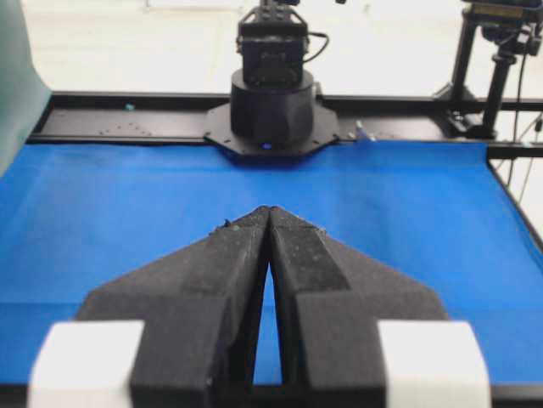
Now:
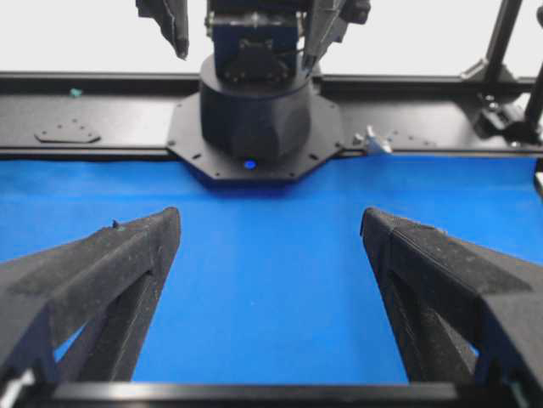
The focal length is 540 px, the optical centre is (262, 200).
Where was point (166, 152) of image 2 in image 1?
[203, 140]
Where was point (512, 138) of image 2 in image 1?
[471, 137]
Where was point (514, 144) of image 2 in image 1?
[473, 140]
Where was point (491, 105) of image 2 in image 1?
[457, 117]
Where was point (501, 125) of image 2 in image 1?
[464, 128]
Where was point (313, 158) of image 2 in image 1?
[315, 143]
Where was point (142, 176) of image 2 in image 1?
[185, 156]
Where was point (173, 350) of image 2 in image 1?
hidden
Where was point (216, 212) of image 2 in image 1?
[242, 178]
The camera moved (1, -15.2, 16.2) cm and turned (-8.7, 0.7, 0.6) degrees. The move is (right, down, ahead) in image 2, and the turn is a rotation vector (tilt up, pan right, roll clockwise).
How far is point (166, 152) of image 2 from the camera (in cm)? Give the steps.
Same point in image 1: (203, 140)
Lens distortion: small
With the camera's turn undone = (203, 140) rotated by (8.7, -0.7, -0.6) degrees = (193, 55)
Disparity in y = 55 - 152 = -97 px
Pixels from centre = 55 - 200 = -145 px
Depth = (focal length * move down - pixels from centre * move ahead) / disparity = (540 * (-15.2) - (-145) * 16.2) / (-97) = (-8208 - (-2349)) / (-97) = -5859 / (-97) = 60.4 cm
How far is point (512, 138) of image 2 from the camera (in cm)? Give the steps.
Same point in image 1: (471, 137)
Lens distortion: small
With the camera's turn undone = (471, 137) rotated by (8.7, -0.7, -0.6) degrees = (469, 50)
Disparity in y = 50 - 138 = -88 px
Pixels from centre = 50 - 200 = -150 px
Depth = (focal length * move down - pixels from centre * move ahead) / disparity = (540 * (-15.2) - (-150) * 16.2) / (-88) = (-8208 - (-2430)) / (-88) = -5778 / (-88) = 65.7 cm
